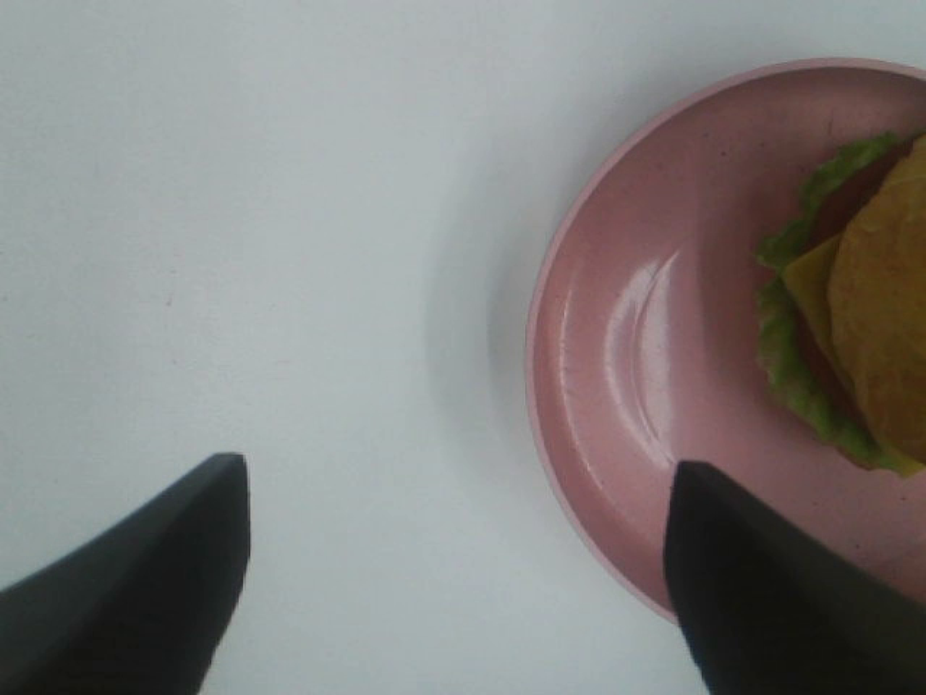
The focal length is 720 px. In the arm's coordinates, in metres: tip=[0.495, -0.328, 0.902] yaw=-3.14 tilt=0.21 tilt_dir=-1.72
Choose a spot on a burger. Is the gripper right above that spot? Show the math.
Burger: pixel (868, 304)
Going straight down, the gripper lands at: (441, 345)
Error right in the image ≈ 0.110 m
Error up in the image ≈ 0.025 m
Image right, in the arm's axes = (cos(yaw), sin(yaw)) = (cos(-3.14), sin(-3.14)) = (-1.000, -0.002)
Image up, in the arm's axes = (-sin(yaw), cos(yaw)) = (0.002, -1.000)
Move = error right × image right + error up × image up = 0.110 × (-1.000, -0.002) + 0.025 × (0.002, -1.000) = (-0.110, -0.025) m
Target = tip + move = (0.495, -0.328) + (-0.110, -0.025) = (0.385, -0.353) m
Length of the move = √((-0.110)² + (-0.025)²) = 0.113 m
Lined up (within 0.02 m)? 0.113 ≥ 0.02, so no
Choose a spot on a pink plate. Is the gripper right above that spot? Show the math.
Pink plate: pixel (637, 333)
Going straight down, the gripper lands at: (441, 345)
Error right in the image ≈ 0.070 m
Error up in the image ≈ 0.006 m
Image right, in the arm's axes = (cos(yaw), sin(yaw)) = (cos(-3.14), sin(-3.14)) = (-1.000, -0.002)
Image up, in the arm's axes = (-sin(yaw), cos(yaw)) = (0.002, -1.000)
Move = error right × image right + error up × image up = 0.070 × (-1.000, -0.002) + 0.006 × (0.002, -1.000) = (-0.070, -0.006) m
Target = tip + move = (0.495, -0.328) + (-0.070, -0.006) = (0.425, -0.334) m
Length of the move = √((-0.070)² + (-0.006)²) = 0.070 m
Lined up (within 0.02 m)? 0.070 ≥ 0.02, so no
